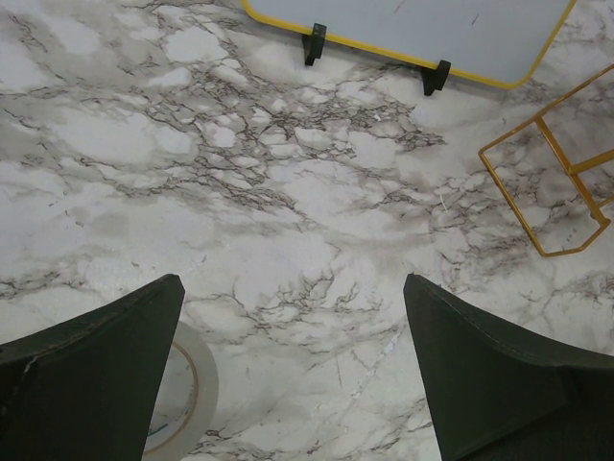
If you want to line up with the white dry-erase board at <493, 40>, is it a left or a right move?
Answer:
right
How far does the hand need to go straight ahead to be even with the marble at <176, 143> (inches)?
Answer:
7.9
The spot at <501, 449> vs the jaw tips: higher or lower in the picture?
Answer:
Lower
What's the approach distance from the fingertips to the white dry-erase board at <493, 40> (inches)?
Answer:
13.8
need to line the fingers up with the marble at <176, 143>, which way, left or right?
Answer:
left
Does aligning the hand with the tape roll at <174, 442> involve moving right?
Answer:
No
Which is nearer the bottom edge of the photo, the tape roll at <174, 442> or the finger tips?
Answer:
The tape roll at <174, 442>
